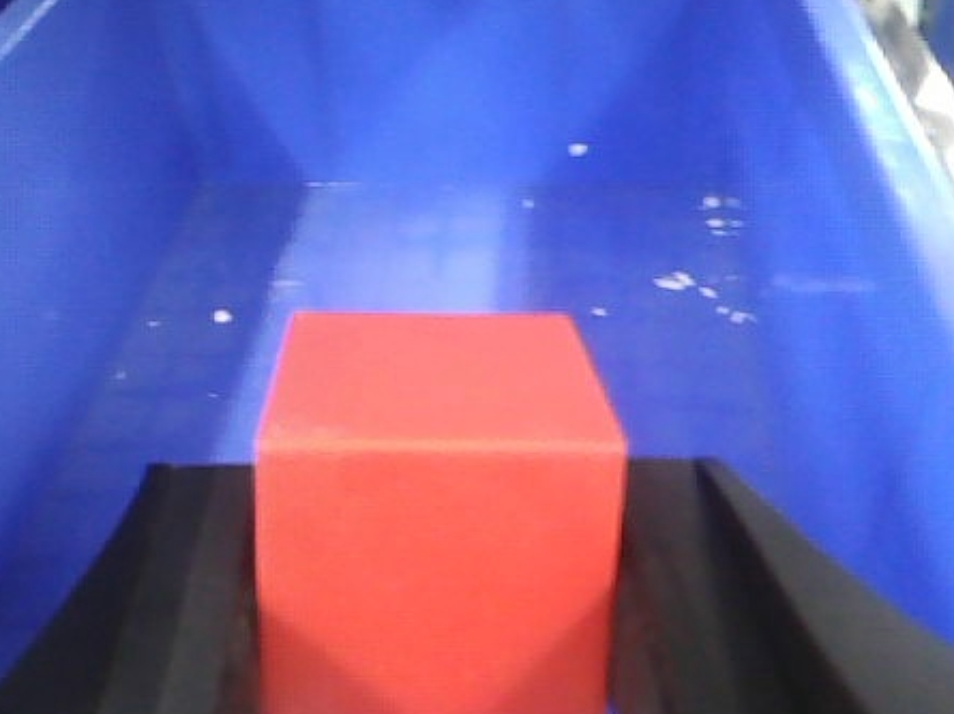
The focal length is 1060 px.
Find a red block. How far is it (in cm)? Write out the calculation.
Position in the image: (442, 453)
Edge pixels: (258, 529), (618, 529)
Apparent span = 618 - 258 = 360 px
Actual span ≈ 3.5 cm
Depth = focal length · actual span / apparent span = 1060 · 3.5 / 360 = 10.3 cm
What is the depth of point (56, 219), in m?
0.477
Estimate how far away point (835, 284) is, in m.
0.383
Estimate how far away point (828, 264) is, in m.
0.393
